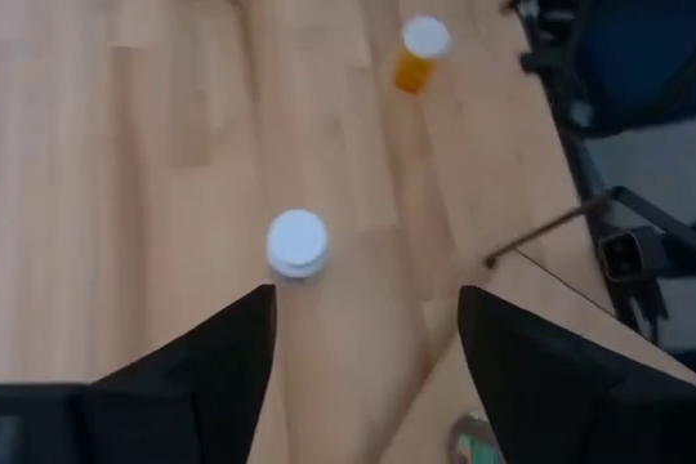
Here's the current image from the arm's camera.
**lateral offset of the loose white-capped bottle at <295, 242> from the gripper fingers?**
My estimate is 1.6 in to the left.

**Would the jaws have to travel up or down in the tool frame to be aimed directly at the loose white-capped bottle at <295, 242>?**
Move the gripper down.

